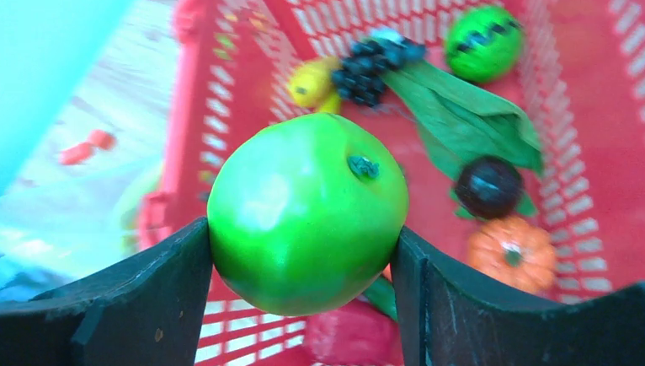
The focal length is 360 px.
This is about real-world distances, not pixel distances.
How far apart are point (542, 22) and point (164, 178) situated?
363 millimetres

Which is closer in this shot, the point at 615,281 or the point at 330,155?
the point at 330,155

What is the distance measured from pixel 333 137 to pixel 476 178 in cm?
27.3

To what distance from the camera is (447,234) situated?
1.304 feet

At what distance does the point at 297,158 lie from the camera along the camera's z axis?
116mm

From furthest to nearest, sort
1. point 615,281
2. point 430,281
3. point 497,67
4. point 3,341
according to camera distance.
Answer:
point 497,67 > point 615,281 > point 430,281 > point 3,341

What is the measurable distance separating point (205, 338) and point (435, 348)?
8.23 inches

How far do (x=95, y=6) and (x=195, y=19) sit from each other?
58.7 centimetres

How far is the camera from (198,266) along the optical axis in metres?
0.12

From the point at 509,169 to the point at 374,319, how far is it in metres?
0.19

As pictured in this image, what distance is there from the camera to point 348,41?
0.46 metres

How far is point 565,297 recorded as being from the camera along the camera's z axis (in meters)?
0.33

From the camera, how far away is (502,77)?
1.344ft

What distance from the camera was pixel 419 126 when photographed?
16.92 inches

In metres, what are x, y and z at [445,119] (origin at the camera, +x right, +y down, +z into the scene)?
(0.132, -0.068, 0.389)

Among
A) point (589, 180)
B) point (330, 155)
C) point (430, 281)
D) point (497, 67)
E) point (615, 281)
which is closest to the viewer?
point (430, 281)

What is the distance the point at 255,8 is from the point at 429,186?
0.885 ft

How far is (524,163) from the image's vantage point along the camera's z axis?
1.207 feet

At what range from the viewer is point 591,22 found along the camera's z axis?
0.26 m

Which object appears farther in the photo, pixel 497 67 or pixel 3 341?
pixel 497 67

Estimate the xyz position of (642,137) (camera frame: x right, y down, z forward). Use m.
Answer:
(0.191, -0.027, 0.217)

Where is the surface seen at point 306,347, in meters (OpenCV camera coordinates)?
(-0.015, 0.163, 0.355)

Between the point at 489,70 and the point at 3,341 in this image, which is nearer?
the point at 3,341
